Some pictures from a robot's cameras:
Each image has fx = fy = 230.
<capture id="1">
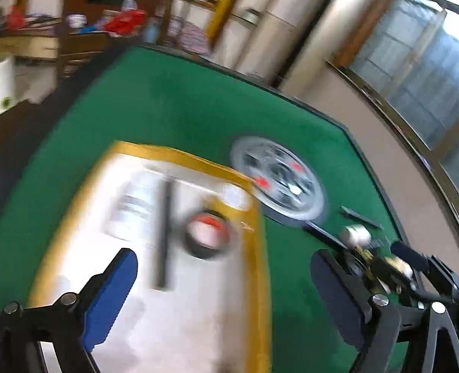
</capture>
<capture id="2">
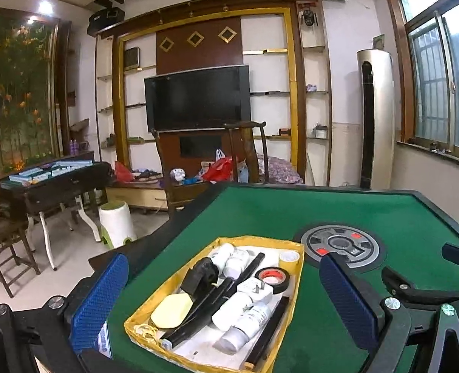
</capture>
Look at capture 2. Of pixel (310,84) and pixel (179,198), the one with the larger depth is pixel (310,84).
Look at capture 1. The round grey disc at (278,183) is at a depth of 40.9 centimetres.
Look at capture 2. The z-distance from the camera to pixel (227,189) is 93.1 centimetres.
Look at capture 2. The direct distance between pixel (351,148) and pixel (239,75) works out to 142.7 centimetres.
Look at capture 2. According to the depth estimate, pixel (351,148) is 225.1 centimetres from the camera.
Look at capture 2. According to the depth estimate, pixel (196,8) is 208.9 centimetres from the camera.
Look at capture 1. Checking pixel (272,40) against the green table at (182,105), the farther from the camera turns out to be pixel (272,40).
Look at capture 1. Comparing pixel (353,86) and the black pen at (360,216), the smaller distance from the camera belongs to the black pen at (360,216).
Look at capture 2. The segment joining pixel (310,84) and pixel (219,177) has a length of 138.0 centimetres.
